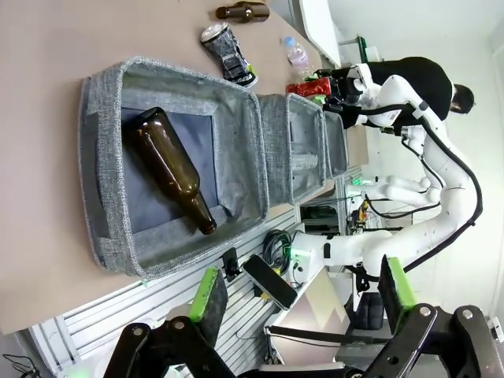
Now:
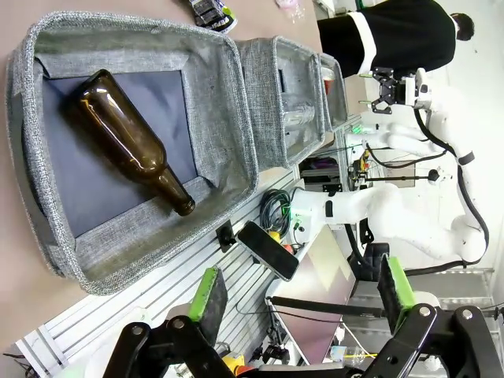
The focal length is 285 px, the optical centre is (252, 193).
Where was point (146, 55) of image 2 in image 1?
[186, 100]
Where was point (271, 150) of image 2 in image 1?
[280, 189]
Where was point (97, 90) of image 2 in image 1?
[154, 122]
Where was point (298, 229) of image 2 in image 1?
[297, 269]
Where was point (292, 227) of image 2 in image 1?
[292, 267]
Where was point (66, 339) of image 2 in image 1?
[81, 337]
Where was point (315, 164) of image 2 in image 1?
[315, 214]
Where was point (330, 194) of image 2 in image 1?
[328, 238]
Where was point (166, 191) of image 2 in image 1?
[195, 212]
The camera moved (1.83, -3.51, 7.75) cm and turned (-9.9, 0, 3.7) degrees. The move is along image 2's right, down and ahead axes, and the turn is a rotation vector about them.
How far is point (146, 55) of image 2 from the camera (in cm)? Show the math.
Match in image 1: (186, 100)
Lens distortion: too large to triangulate
Depth ~ 30.6 cm
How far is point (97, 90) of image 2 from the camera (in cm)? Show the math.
Match in image 1: (154, 122)
Lens distortion: too large to triangulate
Depth ~ 21.9 cm
